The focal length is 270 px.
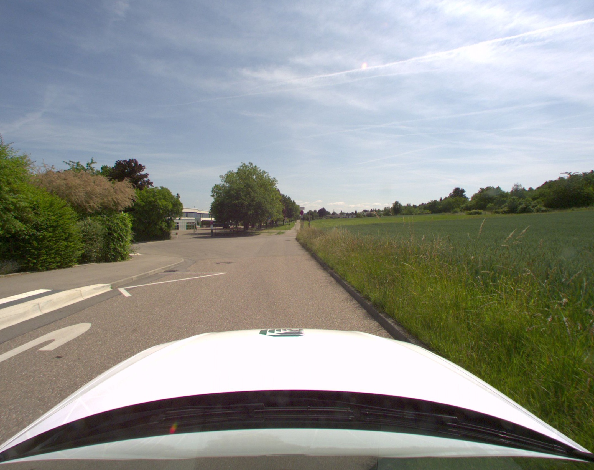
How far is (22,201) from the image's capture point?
6857 millimetres

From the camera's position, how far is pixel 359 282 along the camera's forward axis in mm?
5997

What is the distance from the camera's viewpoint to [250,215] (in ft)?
159

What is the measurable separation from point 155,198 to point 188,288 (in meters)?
39.6

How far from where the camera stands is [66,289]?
565 cm

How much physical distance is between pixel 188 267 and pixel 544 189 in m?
99.7

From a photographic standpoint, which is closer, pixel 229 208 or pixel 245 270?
pixel 245 270

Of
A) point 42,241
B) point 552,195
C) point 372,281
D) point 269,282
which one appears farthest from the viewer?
point 552,195

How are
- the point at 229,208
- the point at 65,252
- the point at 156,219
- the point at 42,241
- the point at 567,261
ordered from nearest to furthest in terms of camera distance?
the point at 567,261 → the point at 42,241 → the point at 65,252 → the point at 156,219 → the point at 229,208

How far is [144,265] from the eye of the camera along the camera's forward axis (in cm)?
1035

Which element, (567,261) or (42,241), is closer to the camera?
(567,261)

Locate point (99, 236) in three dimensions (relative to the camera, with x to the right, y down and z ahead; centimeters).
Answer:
(-840, 7, 1079)

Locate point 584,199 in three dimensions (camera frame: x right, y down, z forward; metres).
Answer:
(66.29, -8.21, 67.38)

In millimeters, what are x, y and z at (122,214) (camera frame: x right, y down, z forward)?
(-8522, -997, 12415)

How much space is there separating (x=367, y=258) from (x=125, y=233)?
11.3 m

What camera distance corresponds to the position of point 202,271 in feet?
31.4

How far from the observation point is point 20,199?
6.95m

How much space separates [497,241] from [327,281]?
4.20m

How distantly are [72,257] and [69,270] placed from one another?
873 mm

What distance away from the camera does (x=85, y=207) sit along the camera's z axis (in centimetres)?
1085

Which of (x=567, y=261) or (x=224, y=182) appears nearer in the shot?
(x=567, y=261)

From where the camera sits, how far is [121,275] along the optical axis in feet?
26.0

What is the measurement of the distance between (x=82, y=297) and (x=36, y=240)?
448 cm
